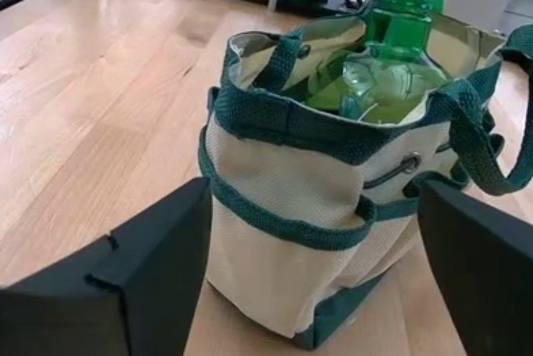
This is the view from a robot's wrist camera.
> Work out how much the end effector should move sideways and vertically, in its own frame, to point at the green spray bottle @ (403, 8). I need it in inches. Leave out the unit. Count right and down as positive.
1.8, -1.4
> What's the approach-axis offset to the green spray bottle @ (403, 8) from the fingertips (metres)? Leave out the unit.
0.107
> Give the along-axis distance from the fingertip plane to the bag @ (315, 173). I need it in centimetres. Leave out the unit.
4.2
